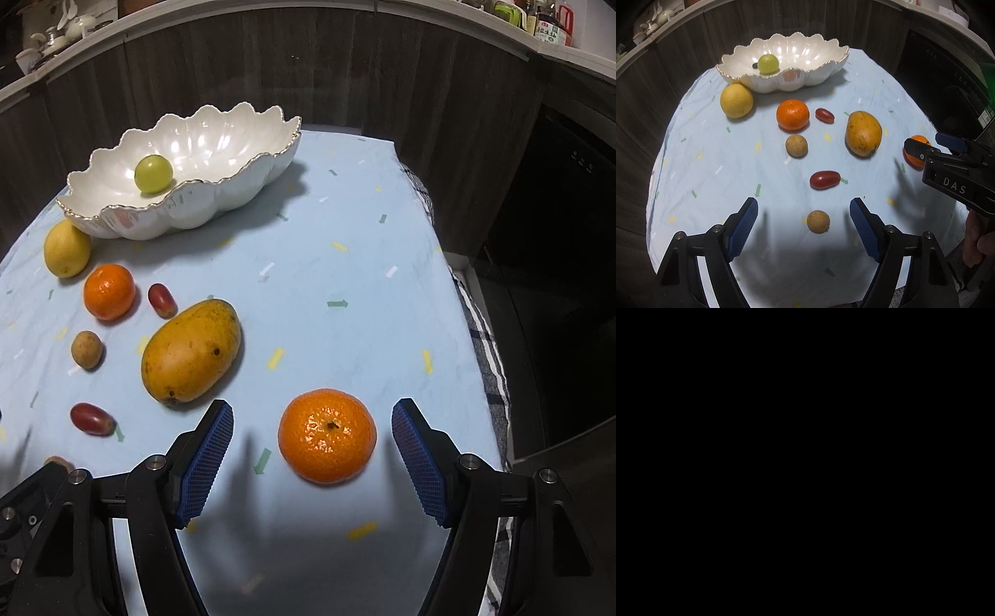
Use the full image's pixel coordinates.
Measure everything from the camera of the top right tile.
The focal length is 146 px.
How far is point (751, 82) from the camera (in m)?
0.183
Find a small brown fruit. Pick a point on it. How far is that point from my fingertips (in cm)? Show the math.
Where the fingertips would meet: at (803, 199), depth: about 13.1 cm
Small brown fruit: at (818, 221), depth: about 12.6 cm
Ahead = object depth - fingertip depth = 12.6 - 13.1 = -0.5 cm
Right of the fingertips: about 1.3 cm
Down from the fingertips: about 2.0 cm
Straight-line distance = sqrt(ahead^2 + right^2 + down^2) = sqrt((-0.5)^2 + 1.3^2 + 2.0^2) = 2.4 cm
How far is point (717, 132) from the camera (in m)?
0.204
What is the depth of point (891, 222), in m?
0.134
